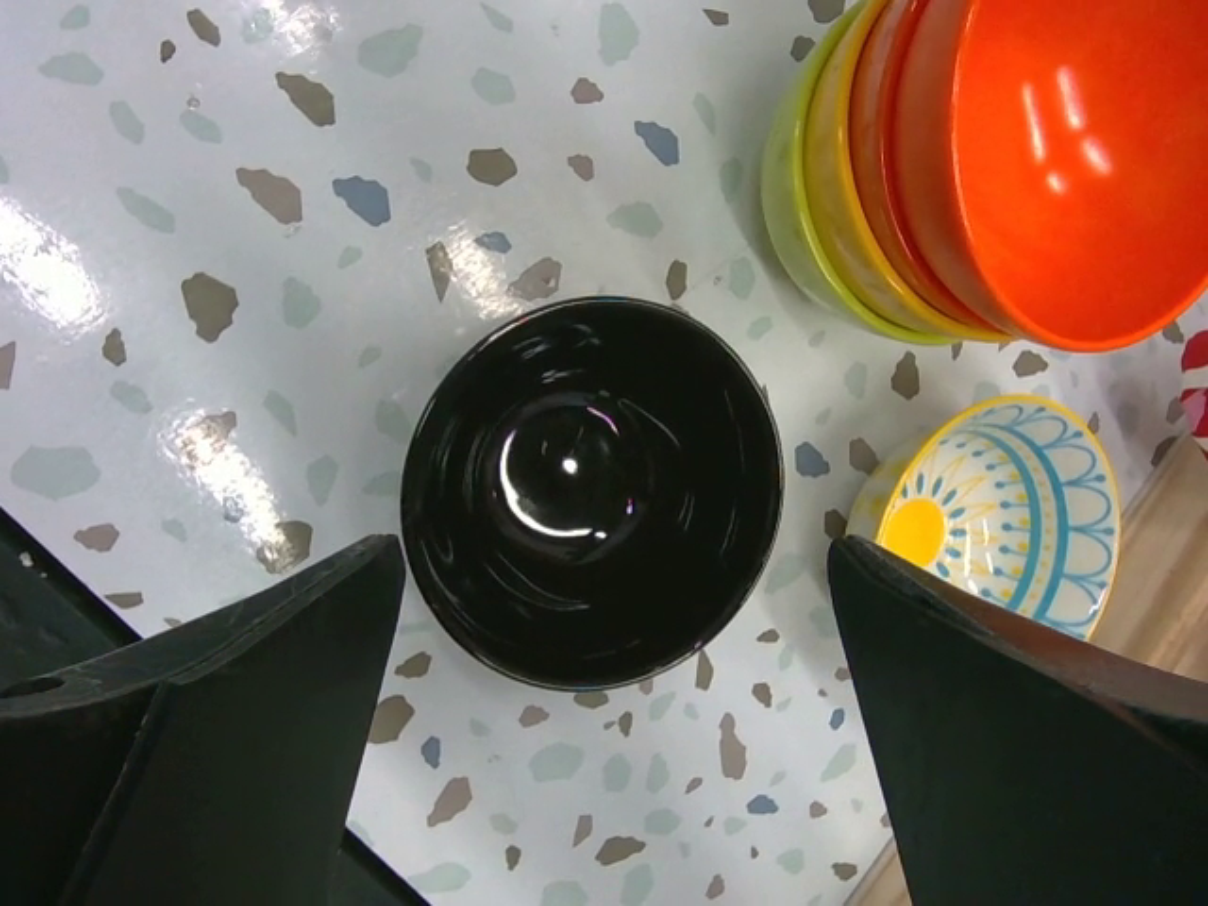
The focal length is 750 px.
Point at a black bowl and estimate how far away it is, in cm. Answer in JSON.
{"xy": [593, 476], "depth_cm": 25.3}
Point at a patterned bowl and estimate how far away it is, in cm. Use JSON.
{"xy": [1001, 501], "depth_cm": 31.5}
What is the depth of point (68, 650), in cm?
21.9
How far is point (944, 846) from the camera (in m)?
0.098
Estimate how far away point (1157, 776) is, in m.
0.059
